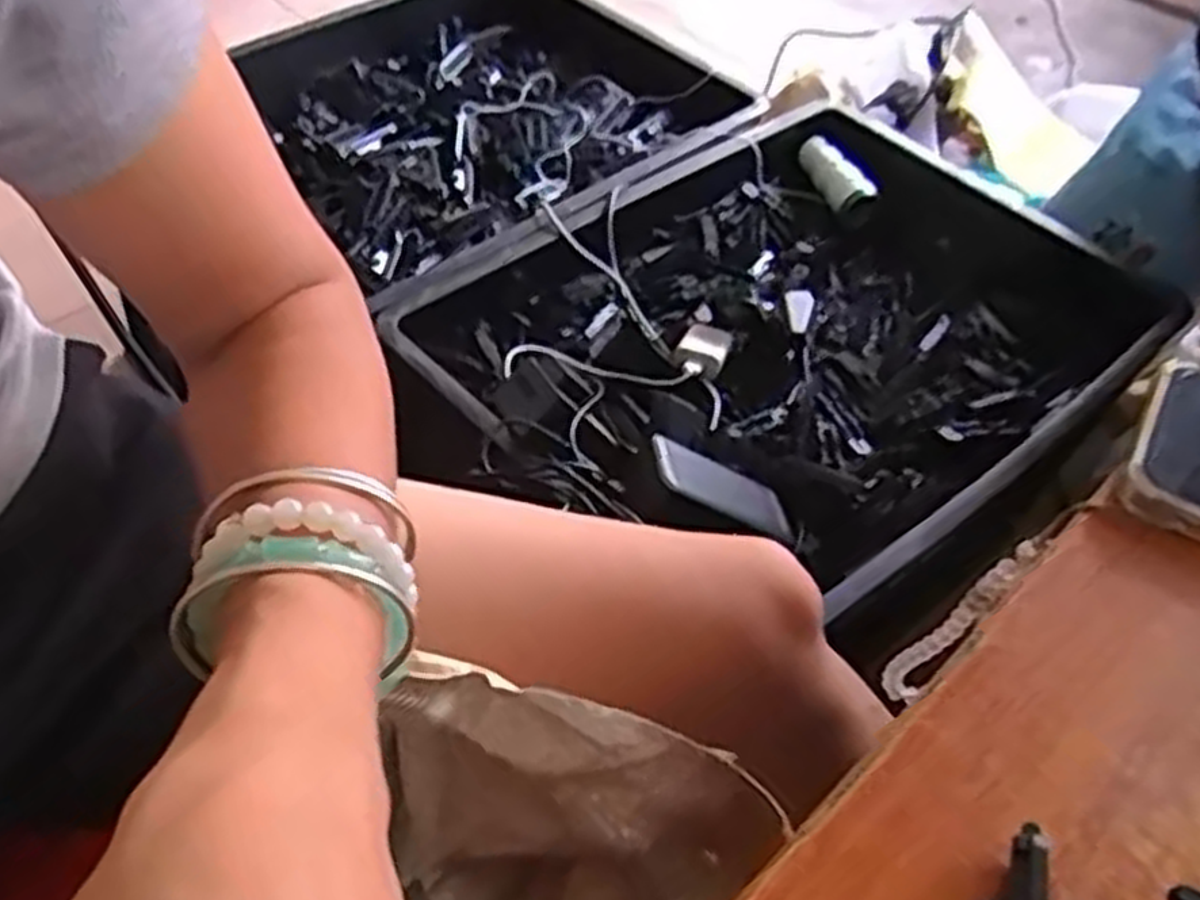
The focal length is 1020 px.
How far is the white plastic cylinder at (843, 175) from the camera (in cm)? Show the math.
Endpoints: (801, 144), (863, 206)
Actual size ≈ 8.7 cm
Apparent size = √((863 − 801)² + (206 − 144)²) = 88 px
Distance from the camera = focal length × actual size / apparent size = 1020 × 8.7 / 88 = 100.8 cm
